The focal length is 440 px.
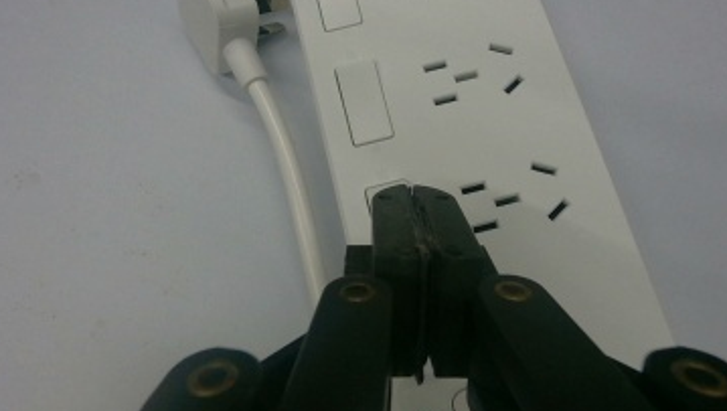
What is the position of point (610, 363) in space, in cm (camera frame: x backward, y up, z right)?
(-5.5, -2.0, 3.1)

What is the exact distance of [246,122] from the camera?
174 mm

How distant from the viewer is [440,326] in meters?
0.075

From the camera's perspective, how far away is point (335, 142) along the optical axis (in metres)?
0.143

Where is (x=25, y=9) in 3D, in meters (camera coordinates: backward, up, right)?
(-0.194, 0.087, -0.149)

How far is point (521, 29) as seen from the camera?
146 mm

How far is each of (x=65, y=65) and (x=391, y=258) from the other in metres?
0.184

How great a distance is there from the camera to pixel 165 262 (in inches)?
6.45

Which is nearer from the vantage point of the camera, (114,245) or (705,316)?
(705,316)

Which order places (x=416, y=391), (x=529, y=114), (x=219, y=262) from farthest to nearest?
1. (x=219, y=262)
2. (x=529, y=114)
3. (x=416, y=391)

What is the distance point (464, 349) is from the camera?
0.075 metres

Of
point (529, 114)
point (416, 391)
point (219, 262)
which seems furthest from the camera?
point (219, 262)

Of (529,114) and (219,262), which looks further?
(219,262)

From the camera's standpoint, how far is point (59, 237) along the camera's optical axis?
16.9 cm

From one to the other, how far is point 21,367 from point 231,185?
97mm

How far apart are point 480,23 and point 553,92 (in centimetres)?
3.4

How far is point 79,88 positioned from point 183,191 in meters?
0.067

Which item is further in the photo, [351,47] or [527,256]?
[351,47]

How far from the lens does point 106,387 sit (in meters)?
0.155

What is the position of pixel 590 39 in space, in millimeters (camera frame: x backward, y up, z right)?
(-170, 66, 90)

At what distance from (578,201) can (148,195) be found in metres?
0.152

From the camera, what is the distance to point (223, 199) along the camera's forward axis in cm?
16.8
